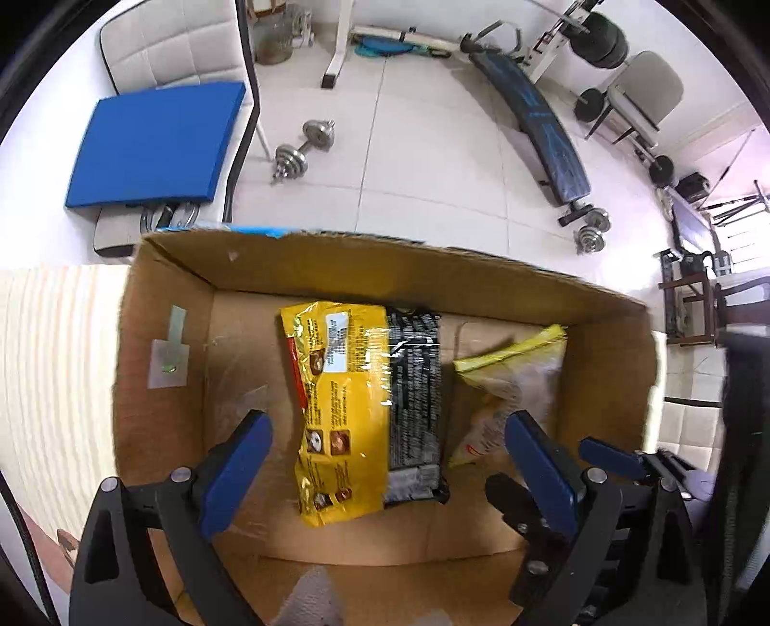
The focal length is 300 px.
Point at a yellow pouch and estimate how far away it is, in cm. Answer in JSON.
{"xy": [338, 344], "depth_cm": 18.6}
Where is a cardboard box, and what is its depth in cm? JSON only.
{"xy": [455, 555], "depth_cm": 21.7}
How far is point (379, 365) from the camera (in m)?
0.186
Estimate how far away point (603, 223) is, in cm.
109.1
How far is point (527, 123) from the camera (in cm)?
99.6
